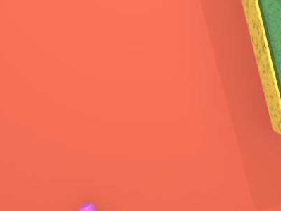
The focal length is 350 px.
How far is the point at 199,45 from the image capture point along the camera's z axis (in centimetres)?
17.5

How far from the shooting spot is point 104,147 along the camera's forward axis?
0.183 m

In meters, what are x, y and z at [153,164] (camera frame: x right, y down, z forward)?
(0.007, 0.032, 0.184)

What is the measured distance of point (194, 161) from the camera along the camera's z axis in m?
0.183

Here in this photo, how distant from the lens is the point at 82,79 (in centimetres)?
17.8

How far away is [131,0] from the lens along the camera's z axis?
0.565 ft

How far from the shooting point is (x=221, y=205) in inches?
7.35

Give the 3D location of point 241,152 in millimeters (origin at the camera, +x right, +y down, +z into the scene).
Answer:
(54, 25, 183)

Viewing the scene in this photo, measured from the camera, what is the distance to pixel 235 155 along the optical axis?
18.3cm

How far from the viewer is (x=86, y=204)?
0.184 meters

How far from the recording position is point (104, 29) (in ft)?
0.571

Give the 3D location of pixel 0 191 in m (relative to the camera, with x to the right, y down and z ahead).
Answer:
(-0.076, 0.047, 0.186)
